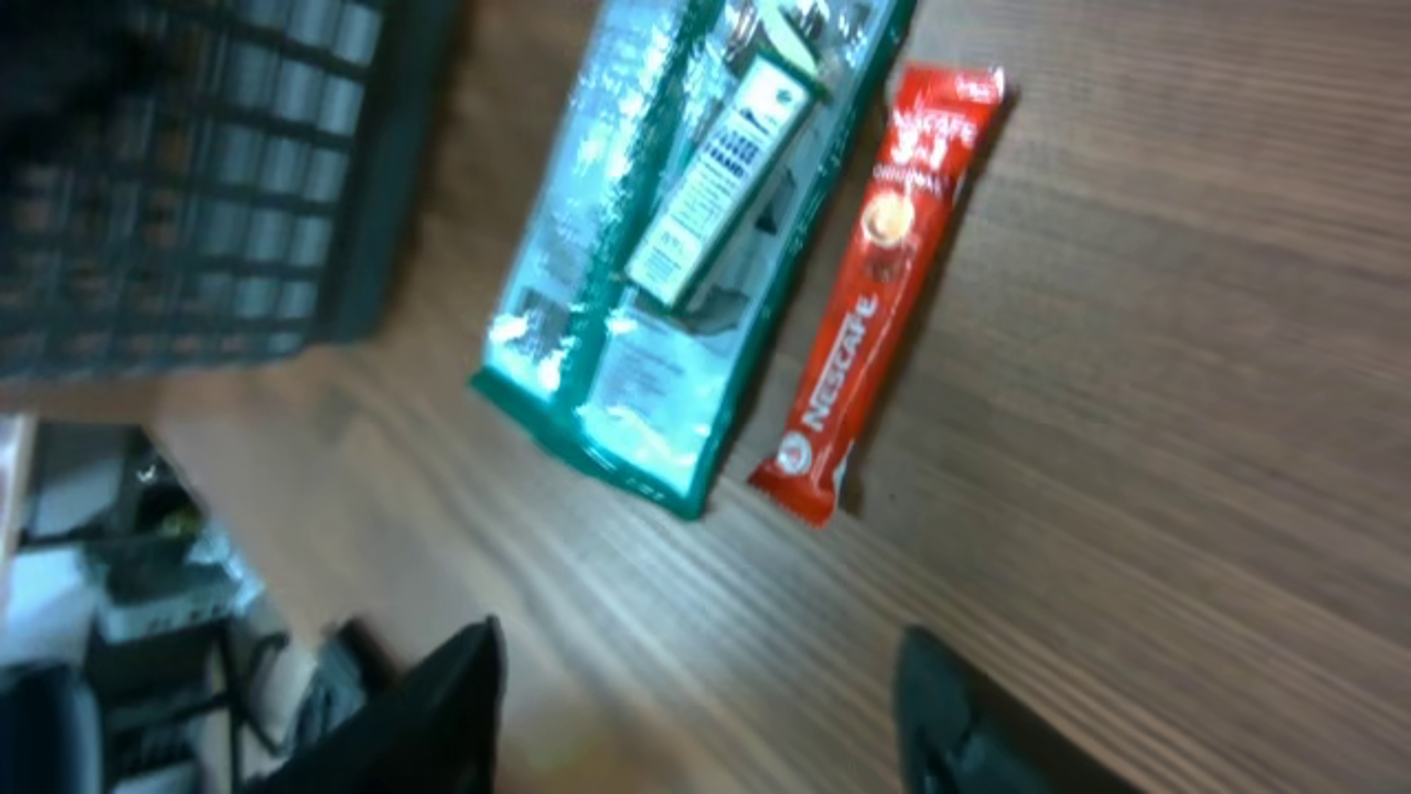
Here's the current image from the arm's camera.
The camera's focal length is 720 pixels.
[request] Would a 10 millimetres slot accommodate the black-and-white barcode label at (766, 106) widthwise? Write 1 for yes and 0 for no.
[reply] 0
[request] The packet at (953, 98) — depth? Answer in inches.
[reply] It's about 8.7 inches away.
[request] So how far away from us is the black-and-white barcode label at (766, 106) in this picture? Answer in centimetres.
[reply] 22.5 centimetres, roughly.
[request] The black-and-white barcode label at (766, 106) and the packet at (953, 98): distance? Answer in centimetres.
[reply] I'd say 5.8 centimetres.
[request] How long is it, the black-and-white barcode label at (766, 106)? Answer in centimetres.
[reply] It's 8.4 centimetres long.
